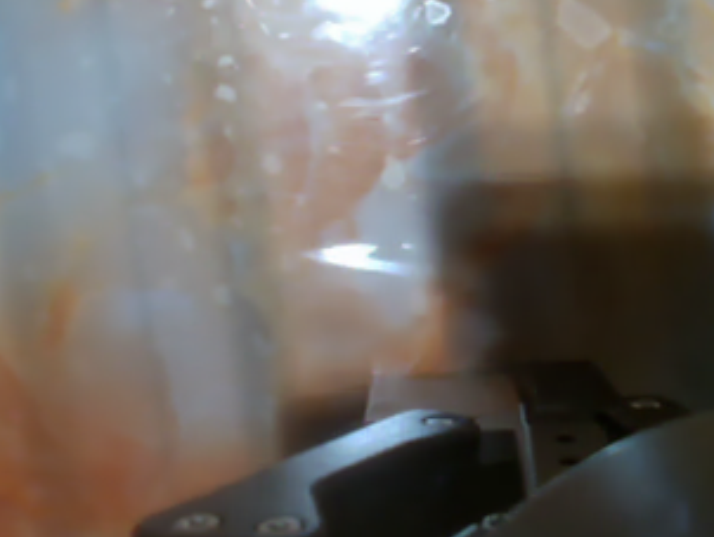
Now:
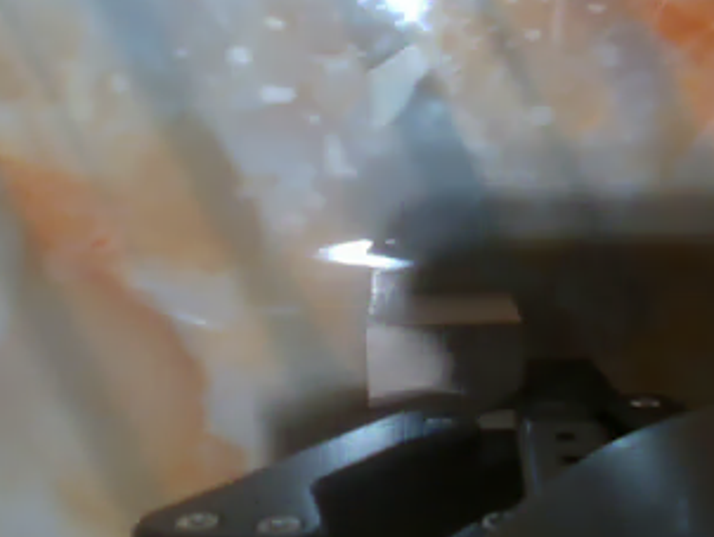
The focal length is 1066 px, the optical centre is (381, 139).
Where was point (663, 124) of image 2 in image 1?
out of view
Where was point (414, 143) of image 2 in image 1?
out of view
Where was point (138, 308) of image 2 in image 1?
out of view
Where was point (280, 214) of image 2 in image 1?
out of view
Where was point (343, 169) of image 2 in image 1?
out of view
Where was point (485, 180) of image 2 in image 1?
out of view
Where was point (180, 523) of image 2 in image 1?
on the gripper
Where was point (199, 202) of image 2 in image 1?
out of view
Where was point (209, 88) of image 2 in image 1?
out of view
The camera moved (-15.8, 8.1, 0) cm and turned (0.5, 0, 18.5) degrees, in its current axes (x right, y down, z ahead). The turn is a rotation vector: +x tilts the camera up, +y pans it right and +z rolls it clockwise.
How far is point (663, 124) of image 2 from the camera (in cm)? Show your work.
Match in image 1: out of view, so can't triangulate
Depth ~ 22.4 cm
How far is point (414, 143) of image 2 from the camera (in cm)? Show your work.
Match in image 1: out of view, so can't triangulate
Depth ~ 22.4 cm
